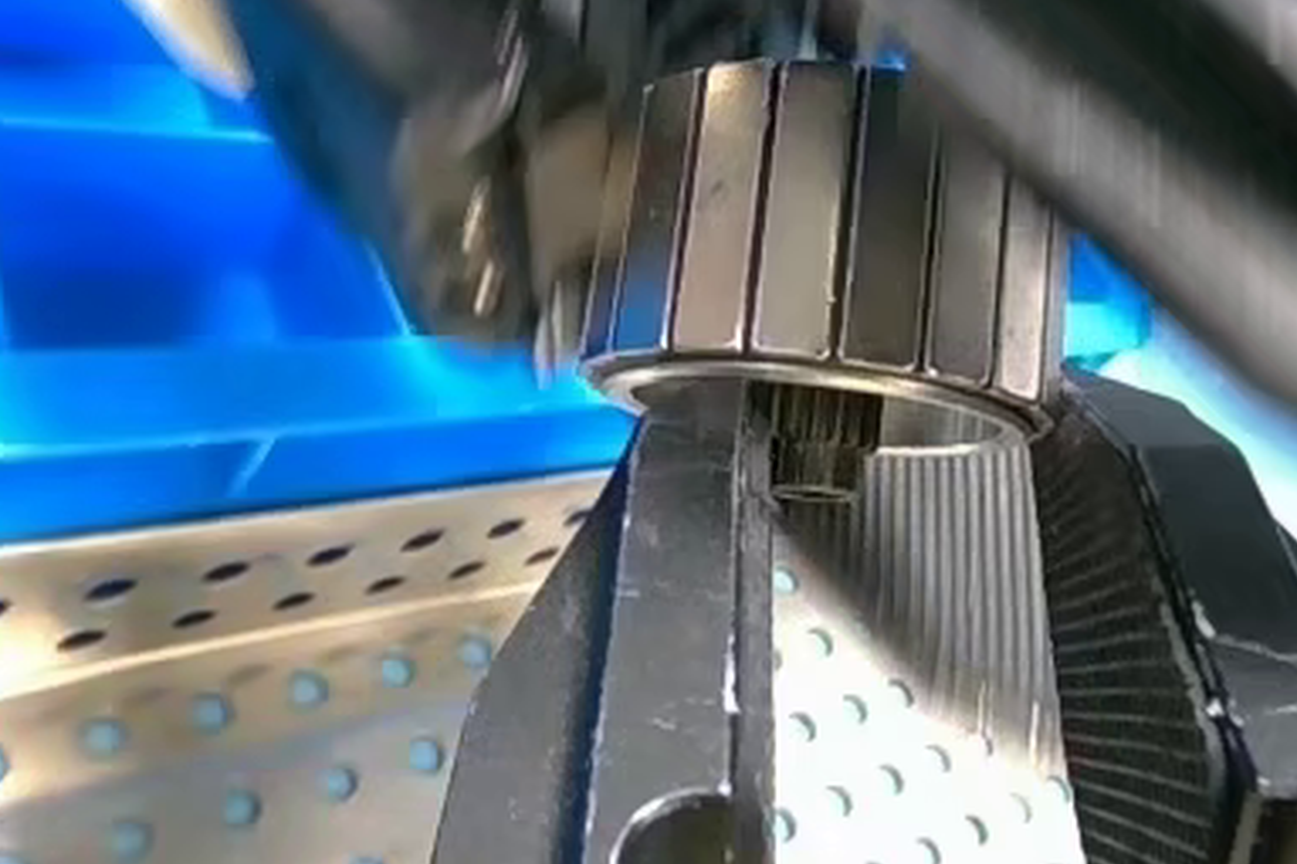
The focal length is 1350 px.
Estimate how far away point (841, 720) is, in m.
0.285
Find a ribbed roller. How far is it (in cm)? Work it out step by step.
Location: (804, 238)
Edges: (812, 388), (869, 71)
Apparent size = √((869 - 812)² + (388 - 71)²) = 322 px
Real size ≈ 2.1 cm
Distance = focal length · real size / apparent size = 1350 · 2.1 / 322 = 8.8 cm
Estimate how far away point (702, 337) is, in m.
0.084
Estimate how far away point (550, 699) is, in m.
0.066
